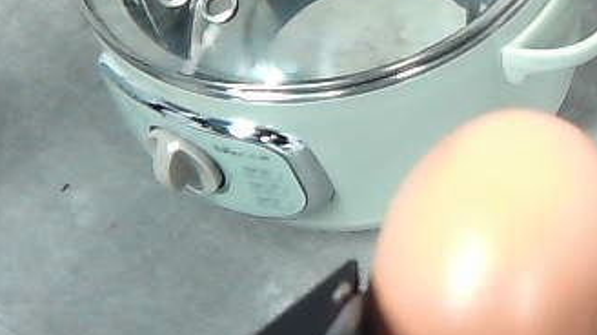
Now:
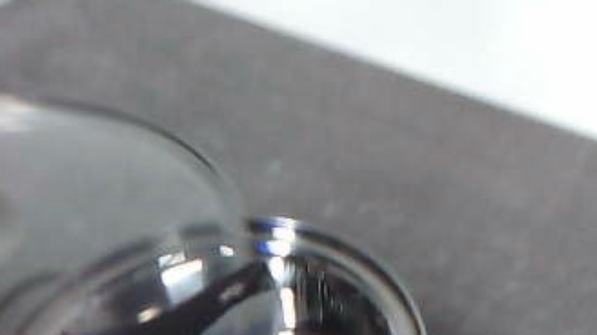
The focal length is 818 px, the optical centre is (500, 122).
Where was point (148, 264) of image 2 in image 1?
out of view
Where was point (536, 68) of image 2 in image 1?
out of view
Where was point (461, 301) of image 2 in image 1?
out of view
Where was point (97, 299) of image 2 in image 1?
out of view
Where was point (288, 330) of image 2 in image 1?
out of view
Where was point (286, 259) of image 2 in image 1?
out of view
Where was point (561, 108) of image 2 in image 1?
out of view
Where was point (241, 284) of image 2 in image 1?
on the gripper
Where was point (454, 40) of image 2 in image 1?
out of view
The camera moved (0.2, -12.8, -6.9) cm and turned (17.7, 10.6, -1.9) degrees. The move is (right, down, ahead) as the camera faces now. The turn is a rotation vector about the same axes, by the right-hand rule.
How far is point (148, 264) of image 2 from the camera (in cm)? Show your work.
In image 1: out of view, so can't triangulate
Estimated depth ≈ 50.4 cm
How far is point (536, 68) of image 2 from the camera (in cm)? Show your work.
In image 1: out of view, so can't triangulate
Estimated depth ≈ 84.6 cm
